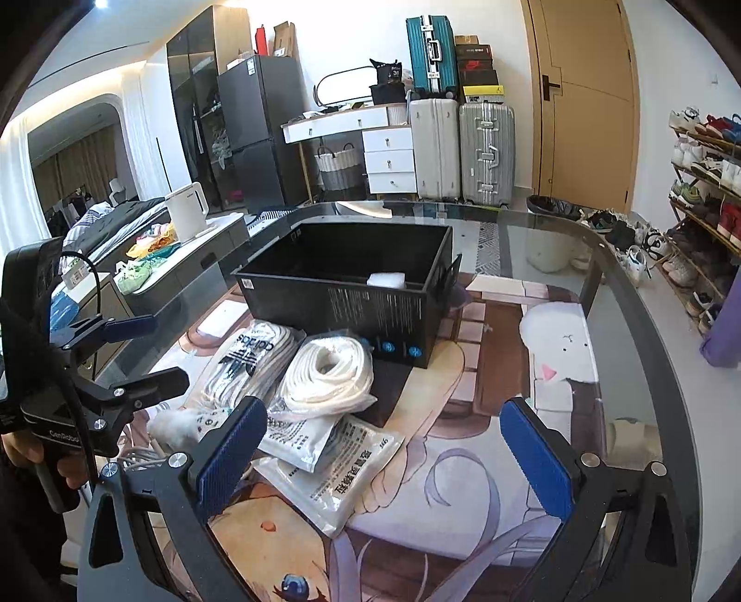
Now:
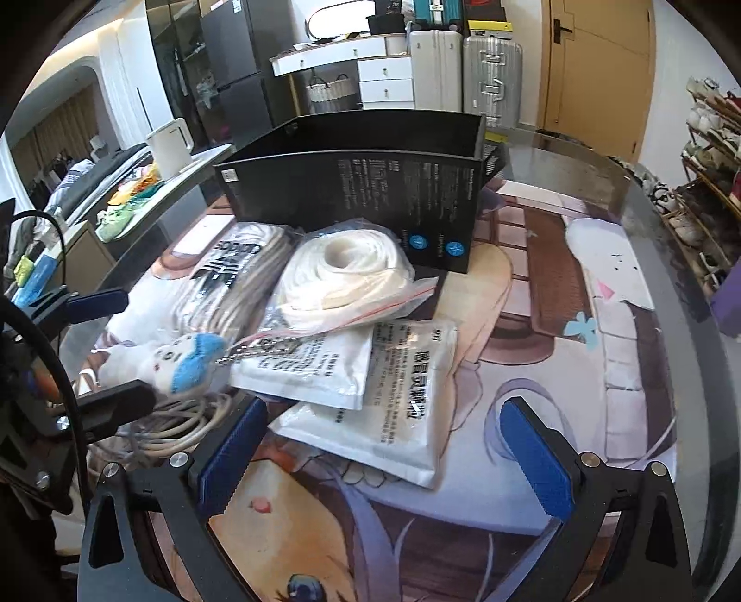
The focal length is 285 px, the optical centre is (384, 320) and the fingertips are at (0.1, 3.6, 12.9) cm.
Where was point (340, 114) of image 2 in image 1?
[335, 221]
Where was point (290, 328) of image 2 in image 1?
[288, 411]
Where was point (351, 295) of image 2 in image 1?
[326, 396]
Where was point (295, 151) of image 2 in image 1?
[297, 273]
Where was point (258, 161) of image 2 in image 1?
[270, 279]
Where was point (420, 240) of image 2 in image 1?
[390, 345]
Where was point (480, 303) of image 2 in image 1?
[432, 393]
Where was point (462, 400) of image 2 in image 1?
[411, 462]
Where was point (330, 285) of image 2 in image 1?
[315, 387]
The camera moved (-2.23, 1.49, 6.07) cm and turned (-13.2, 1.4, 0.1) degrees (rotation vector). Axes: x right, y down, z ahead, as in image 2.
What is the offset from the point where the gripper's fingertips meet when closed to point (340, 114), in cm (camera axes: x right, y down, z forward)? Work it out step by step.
In image 1: (335, 221)
Lens distortion: too large to triangulate
Estimated depth ≈ 20.5 cm
Right of the camera ≈ -4.0 cm
Down from the camera ≈ -18.7 cm
Offset = (right, down, depth) - fingertips = (-4.0, -18.7, 20.5) - (0.1, 3.6, 12.9) = (-4.1, -22.3, 7.6) cm
If I closed now, would that point be between the fingertips? no
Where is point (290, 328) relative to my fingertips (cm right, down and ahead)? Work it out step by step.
In image 1: (288, 411)
Lens distortion: too large to triangulate
Estimated depth ≈ 11.6 cm
Right of the camera ≈ -4.0 cm
Down from the camera ≈ 0.3 cm
Offset = (right, down, depth) - fingertips = (-4.0, 0.3, 11.6) - (0.1, 3.6, 12.9) = (-4.1, -3.3, -1.3) cm
If I closed now, would that point be between the fingertips? no
